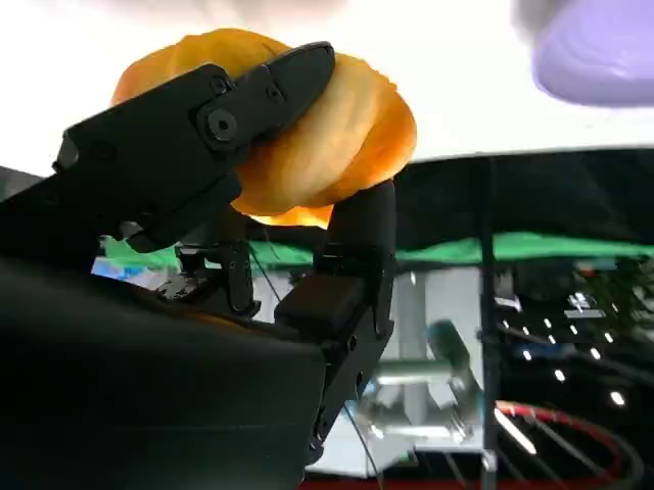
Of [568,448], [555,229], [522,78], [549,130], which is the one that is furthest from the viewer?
[568,448]

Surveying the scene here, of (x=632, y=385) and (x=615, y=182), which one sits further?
(x=632, y=385)

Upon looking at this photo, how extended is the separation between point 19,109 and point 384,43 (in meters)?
0.298

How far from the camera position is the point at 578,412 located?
3.799 meters

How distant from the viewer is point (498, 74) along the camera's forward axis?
253 mm

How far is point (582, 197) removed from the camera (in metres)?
0.774

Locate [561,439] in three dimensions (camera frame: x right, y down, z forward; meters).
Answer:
(2.018, 1.650, 3.415)

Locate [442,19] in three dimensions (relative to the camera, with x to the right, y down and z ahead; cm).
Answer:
(5.6, -11.2, 19.3)

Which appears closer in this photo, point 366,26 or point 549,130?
point 366,26

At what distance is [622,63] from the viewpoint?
0.233m

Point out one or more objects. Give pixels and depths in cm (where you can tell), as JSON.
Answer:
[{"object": "plate", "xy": [603, 46], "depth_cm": 21.9}, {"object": "bread", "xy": [337, 134]}]

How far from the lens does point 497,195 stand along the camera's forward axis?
2.542 feet

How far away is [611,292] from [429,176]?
4082 mm

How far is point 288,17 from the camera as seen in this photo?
18.9 cm

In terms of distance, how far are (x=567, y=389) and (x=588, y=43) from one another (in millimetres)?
4463

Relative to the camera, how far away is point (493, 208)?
0.758m

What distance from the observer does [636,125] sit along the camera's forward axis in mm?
364

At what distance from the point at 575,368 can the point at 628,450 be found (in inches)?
30.28
